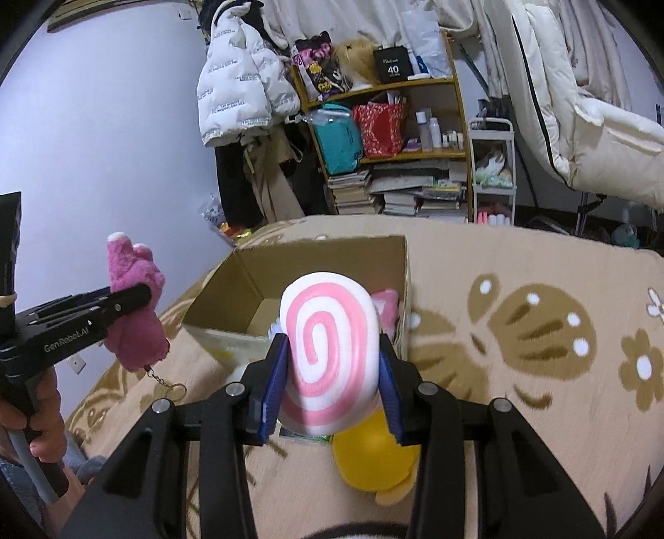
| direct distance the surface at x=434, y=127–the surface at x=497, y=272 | 89.3 centimetres |
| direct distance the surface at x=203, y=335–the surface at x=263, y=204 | 110.3 centimetres |
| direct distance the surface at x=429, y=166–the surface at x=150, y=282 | 114.8 centimetres |
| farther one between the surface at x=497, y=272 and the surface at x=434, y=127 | the surface at x=434, y=127 |
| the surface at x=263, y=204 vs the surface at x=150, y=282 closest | the surface at x=150, y=282 |
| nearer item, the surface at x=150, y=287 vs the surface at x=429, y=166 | the surface at x=150, y=287 |
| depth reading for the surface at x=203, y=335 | 24.7 centimetres |
